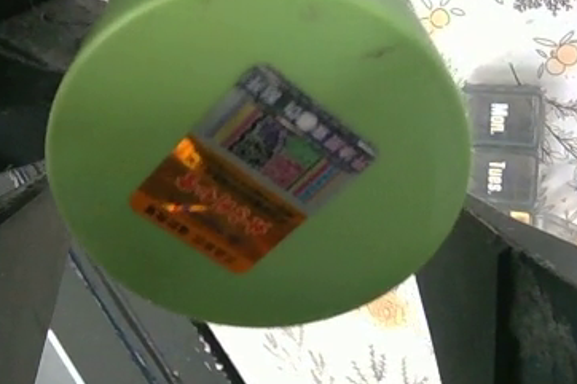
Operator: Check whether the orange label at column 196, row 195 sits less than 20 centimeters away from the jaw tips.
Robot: yes
